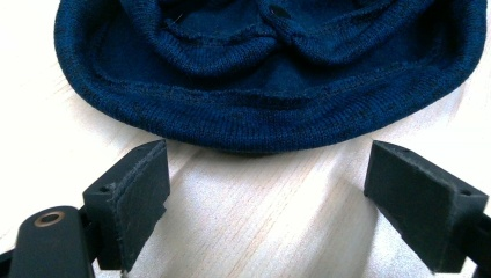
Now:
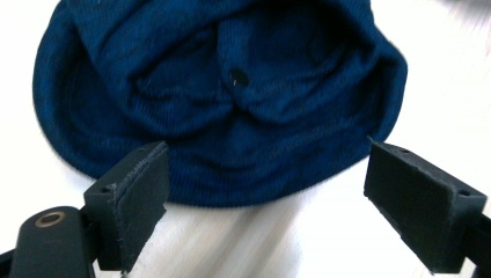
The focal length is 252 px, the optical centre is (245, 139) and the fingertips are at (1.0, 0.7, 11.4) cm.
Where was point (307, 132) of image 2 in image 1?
[365, 74]
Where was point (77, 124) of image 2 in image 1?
[100, 71]
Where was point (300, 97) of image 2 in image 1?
[352, 38]
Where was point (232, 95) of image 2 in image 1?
[274, 27]
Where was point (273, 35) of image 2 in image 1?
out of view
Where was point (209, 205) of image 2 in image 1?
[251, 146]
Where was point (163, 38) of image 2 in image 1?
out of view
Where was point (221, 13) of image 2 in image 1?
out of view
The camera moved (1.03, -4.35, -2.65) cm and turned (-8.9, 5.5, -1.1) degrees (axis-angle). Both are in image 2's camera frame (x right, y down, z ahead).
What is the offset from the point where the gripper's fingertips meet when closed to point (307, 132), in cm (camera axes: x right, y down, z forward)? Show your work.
In image 1: (365, 74)
Lens distortion: small
Corrected for the turn = (365, 74) rotated by (8.9, -5.5, 1.1) degrees = (343, 36)
Parallax in y = 36 − 132 = -96 px
Pixels from centre = 36 − 139 = -103 px
Depth = (focal length × move down − pixels from centre × move ahead) ÷ parallax = (252 × (-4.35) − (-103) × (-2.65)) ÷ (-96) = (-1096.2 − 272.95) ÷ (-96) = -1369.15 ÷ (-96) = 14.3 cm
Right of the camera = (x − centre x) × depth ÷ focal length = (307 − 245) × 14.3 ÷ 252 = 3.5 cm
Down from the camera = (y − centre y) × depth ÷ focal length = (132 − 139) × 14.3 ÷ 252 = -0.4 cm
From the fingertips = (right, down, depth) − fingertips = (3.5, -0.4, 14.3) − (1.0, 0.7, 11.4) = (2.5, -1.1, 2.9) cm
Would closing now pinch that exact spot? no
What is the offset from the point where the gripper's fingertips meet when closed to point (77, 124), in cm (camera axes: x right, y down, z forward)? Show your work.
In image 1: (100, 71)
Lens distortion: small
Corrected for the turn = (100, 71) rotated by (8.9, -5.5, 1.1) degrees = (57, 17)
Parallax in y = 17 − 124 = -107 px
Pixels from centre = 17 − 139 = -122 px
Depth = (focal length × move down − pixels from centre × move ahead) ÷ parallax = (252 × (-4.35) − (-122) × (-2.65)) ÷ (-107) = (-1096.2 − 323.3) ÷ (-107) = -1419.5 ÷ (-107) = 13.3 cm
Right of the camera = (x − centre x) × depth ÷ focal length = (77 − 245) × 13.3 ÷ 252 = -8.9 cm
Down from the camera = (y − centre y) × depth ÷ focal length = (124 − 139) × 13.3 ÷ 252 = -0.8 cm
From the fingertips = (right, down, depth) − fingertips = (-8.9, -0.8, 13.3) − (1.0, 0.7, 11.4) = (-9.9, -1.5, 1.9) cm
Would closing now pinch that exact spot? no
